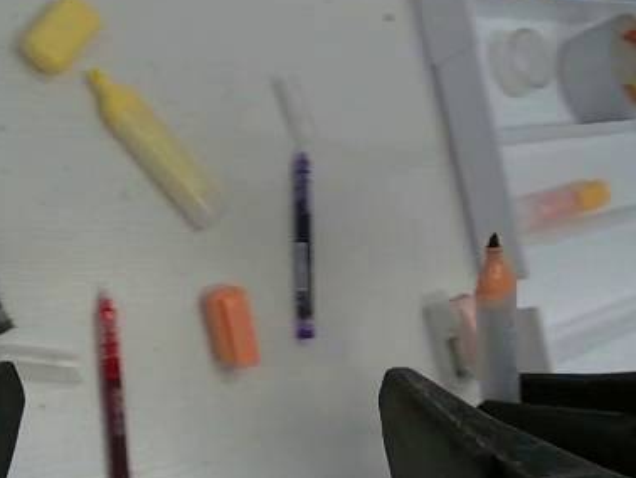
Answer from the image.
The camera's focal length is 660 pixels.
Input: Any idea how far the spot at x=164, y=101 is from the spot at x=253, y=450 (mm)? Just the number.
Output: 203
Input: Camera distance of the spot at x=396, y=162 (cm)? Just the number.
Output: 47.7
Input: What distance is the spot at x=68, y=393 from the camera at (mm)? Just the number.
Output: 307
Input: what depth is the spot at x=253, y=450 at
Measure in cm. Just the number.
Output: 36.5
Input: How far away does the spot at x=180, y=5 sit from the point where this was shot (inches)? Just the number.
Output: 15.4
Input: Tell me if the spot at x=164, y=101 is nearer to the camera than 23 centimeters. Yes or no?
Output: No
